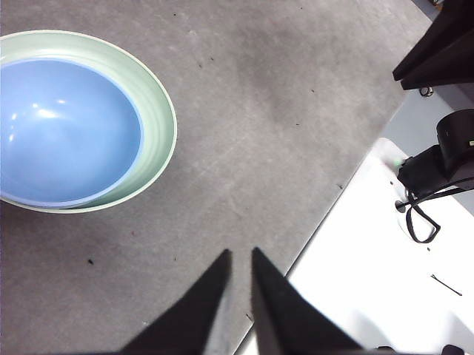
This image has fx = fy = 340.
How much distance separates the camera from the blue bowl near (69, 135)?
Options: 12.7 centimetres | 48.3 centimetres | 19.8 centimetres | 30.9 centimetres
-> 30.9 centimetres
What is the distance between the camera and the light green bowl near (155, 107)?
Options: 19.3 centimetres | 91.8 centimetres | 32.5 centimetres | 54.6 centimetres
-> 32.5 centimetres
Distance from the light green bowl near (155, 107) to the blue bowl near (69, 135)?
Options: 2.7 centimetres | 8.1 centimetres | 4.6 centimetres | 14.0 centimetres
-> 8.1 centimetres
